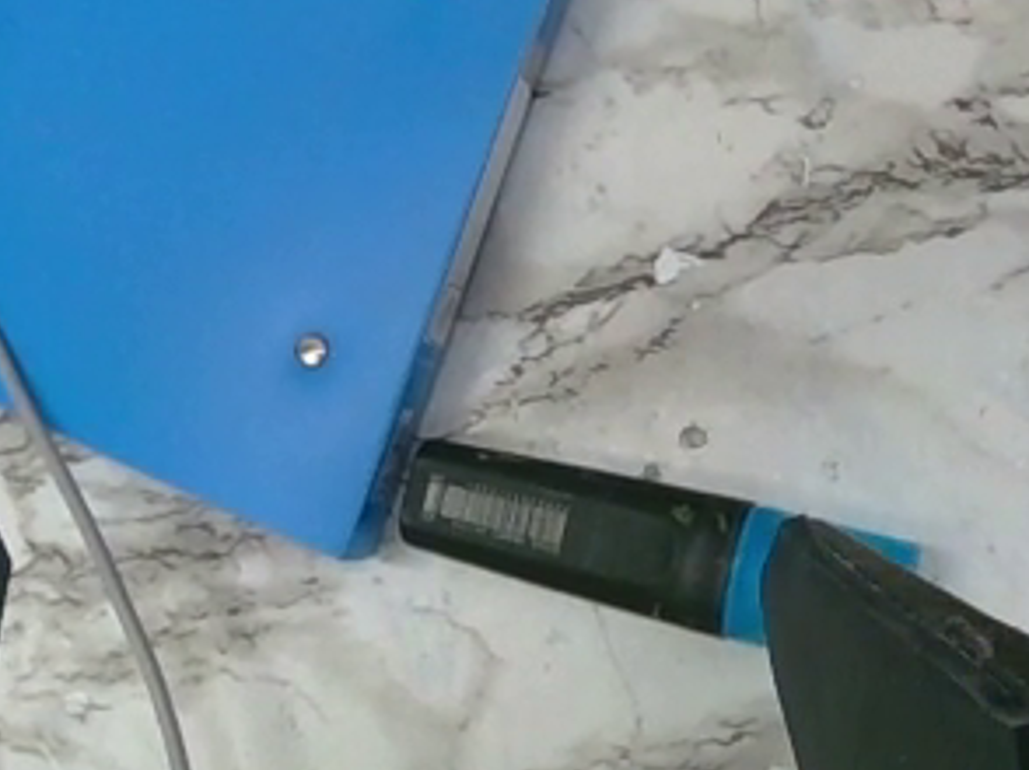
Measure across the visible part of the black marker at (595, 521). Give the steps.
Actual span ≈ 2.6 cm
Endpoints: (577, 597), (608, 474)
Apparent span = sqrt((608 - 577)^2 + (597 - 474)^2) = 127 px
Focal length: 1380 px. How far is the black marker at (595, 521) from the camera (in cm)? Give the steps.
Depth = focal length * actual span / apparent span = 1380 * 2.6 / 127 = 28.3 cm
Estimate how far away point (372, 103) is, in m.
0.306
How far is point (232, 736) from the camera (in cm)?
32.1
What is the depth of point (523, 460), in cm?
29.3
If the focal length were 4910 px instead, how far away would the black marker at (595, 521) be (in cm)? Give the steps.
Depth = focal length * actual span / apparent span = 4910 * 2.6 / 127 = 100.5 cm
